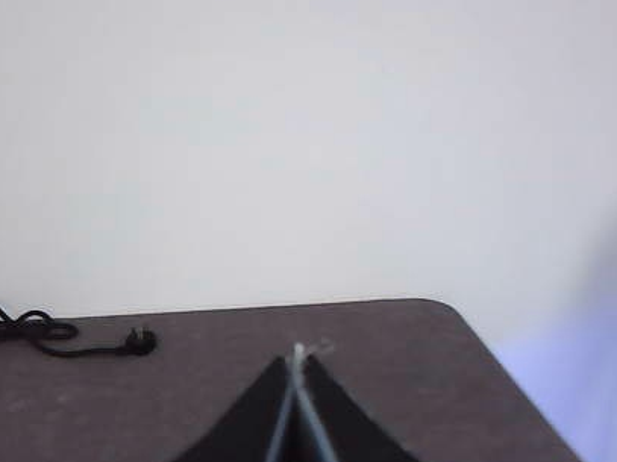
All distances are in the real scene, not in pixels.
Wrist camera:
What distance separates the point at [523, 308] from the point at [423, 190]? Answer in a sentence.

The real-world distance between the point at [523, 308] and the point at [423, 190] is approximately 257 mm.

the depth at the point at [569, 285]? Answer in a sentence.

The distance between the lens and the point at [569, 285] is 1034 mm.

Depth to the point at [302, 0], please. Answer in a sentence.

The range from the camera to the point at [302, 0] is 825 mm.

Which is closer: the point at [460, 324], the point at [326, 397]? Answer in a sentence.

Of the point at [460, 324] and the point at [326, 397], the shallower in depth is the point at [326, 397].

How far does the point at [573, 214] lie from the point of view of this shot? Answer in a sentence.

The camera is separated from the point at [573, 214] by 993 mm.

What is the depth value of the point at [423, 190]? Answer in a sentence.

The point at [423, 190] lies at roughly 945 mm from the camera.

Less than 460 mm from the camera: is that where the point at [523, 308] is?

no

